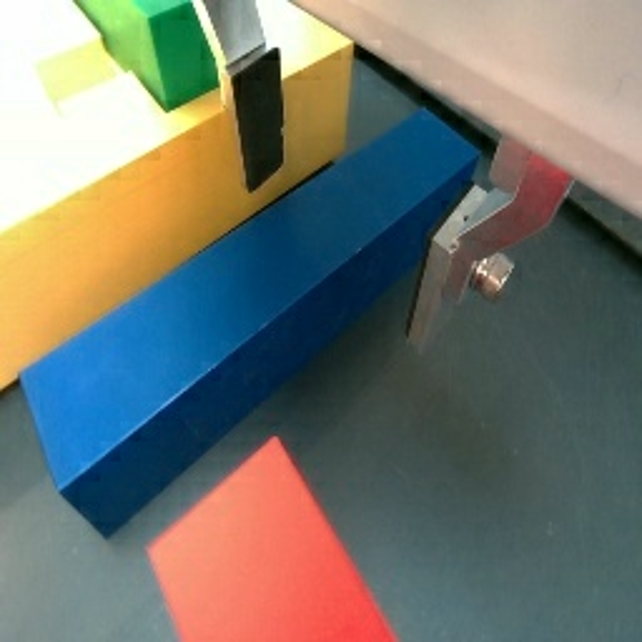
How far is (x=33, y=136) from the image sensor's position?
0.506ft

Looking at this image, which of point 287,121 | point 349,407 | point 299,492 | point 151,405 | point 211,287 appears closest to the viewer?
point 299,492

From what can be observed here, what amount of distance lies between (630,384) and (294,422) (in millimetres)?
152

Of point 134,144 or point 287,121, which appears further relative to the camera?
point 287,121

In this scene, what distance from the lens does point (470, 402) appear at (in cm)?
16.7

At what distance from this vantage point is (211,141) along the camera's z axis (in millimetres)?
168

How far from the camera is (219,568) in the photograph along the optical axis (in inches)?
2.83

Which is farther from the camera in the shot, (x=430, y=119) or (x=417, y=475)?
(x=430, y=119)

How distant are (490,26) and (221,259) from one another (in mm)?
111

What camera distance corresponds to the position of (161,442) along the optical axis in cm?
12.8

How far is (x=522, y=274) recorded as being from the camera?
0.669ft

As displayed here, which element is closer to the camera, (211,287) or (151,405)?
(151,405)

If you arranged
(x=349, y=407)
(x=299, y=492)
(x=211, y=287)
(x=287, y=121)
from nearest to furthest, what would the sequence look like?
(x=299, y=492) → (x=211, y=287) → (x=349, y=407) → (x=287, y=121)

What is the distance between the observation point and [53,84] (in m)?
0.187

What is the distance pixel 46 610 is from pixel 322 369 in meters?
0.115

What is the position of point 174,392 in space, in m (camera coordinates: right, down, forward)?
(-0.044, 0.017, 0.122)

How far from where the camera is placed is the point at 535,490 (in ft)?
0.494

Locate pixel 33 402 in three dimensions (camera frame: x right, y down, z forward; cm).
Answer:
(-8.5, 1.9, 11.8)

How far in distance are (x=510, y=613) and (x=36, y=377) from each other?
165mm

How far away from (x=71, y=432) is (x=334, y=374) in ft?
0.323

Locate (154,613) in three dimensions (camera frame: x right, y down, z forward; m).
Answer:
(-0.052, 0.071, 0.126)

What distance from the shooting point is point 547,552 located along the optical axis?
14.0 cm

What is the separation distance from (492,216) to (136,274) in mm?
146
